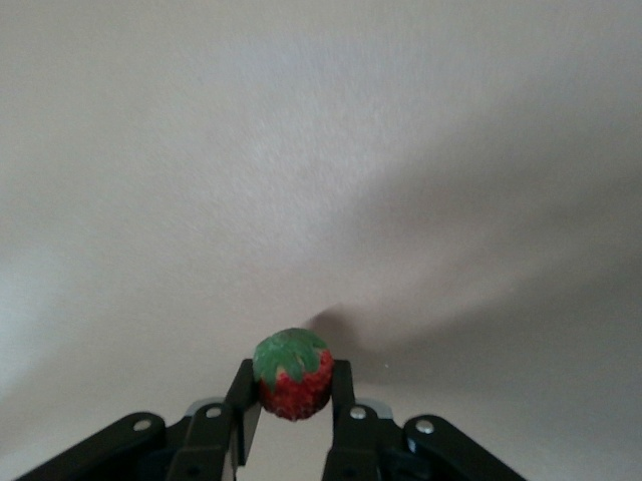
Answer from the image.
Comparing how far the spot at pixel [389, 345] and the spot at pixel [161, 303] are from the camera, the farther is the spot at pixel [161, 303].
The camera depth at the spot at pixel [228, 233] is 6.9 inches.
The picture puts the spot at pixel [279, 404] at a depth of 5.3 inches.
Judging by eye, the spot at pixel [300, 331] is 6.0 inches from the camera.
